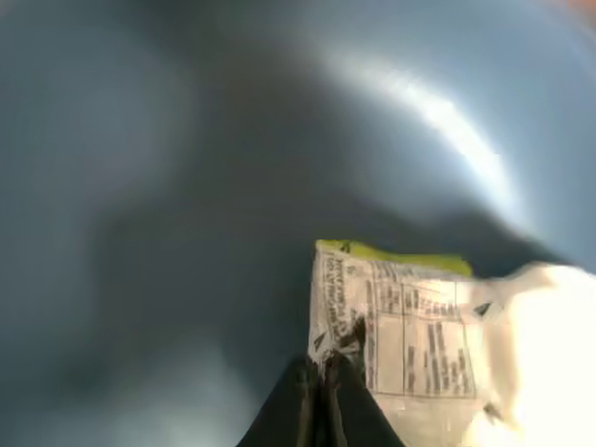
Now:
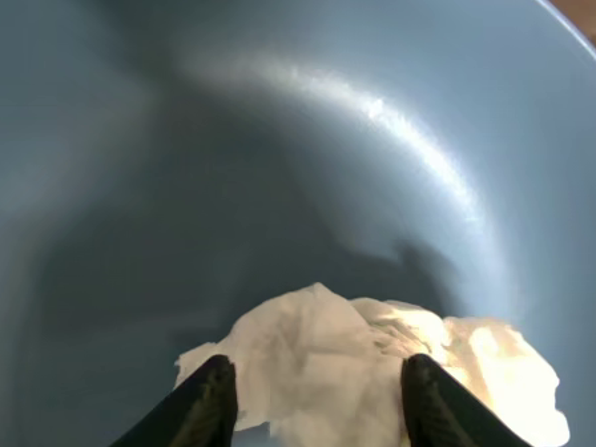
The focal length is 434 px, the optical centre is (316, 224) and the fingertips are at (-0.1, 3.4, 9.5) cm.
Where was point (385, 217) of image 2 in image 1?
[421, 184]
